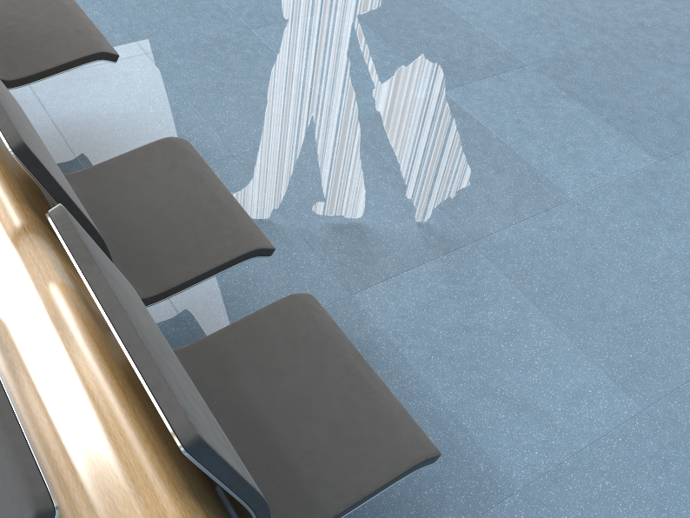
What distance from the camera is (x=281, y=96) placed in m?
2.20

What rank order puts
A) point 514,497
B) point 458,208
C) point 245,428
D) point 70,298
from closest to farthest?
point 70,298 → point 245,428 → point 514,497 → point 458,208

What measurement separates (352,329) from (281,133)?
62 centimetres

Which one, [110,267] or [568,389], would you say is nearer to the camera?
[110,267]

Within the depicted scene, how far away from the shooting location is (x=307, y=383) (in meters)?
1.62

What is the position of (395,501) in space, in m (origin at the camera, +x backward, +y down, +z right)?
(-1.90, 0.60, 0.12)

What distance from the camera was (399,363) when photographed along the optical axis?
7.22 feet

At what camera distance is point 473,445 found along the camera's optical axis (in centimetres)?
205

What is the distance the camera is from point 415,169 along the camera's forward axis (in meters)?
2.45

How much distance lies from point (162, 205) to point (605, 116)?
81.2 inches

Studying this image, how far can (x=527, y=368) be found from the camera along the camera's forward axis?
2254 millimetres

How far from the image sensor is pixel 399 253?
98.8 inches

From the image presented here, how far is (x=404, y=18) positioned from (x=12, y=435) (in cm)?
307

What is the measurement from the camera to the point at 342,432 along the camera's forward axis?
1.55m

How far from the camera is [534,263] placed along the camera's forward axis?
2561 millimetres

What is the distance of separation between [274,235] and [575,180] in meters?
1.18

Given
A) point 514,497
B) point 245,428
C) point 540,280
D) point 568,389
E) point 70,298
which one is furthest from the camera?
point 540,280

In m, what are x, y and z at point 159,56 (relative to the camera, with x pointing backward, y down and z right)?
(-3.12, -0.83, -0.76)

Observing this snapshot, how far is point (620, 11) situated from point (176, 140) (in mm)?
2734

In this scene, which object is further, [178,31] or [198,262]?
[178,31]

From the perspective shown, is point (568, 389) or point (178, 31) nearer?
point (568, 389)

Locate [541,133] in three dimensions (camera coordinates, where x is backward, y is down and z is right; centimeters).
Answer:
(-309, -50, 78)

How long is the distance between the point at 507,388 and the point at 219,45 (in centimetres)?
191
